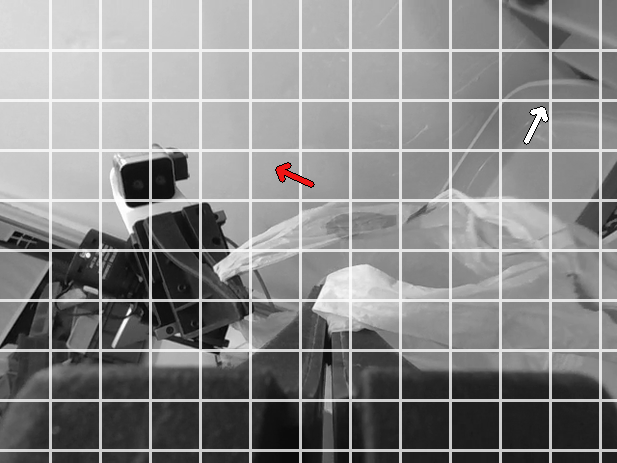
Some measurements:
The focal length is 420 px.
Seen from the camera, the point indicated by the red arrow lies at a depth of 84.2 cm.
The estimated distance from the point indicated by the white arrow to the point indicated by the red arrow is 48.9 cm.
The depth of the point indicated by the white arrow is 67.7 cm.
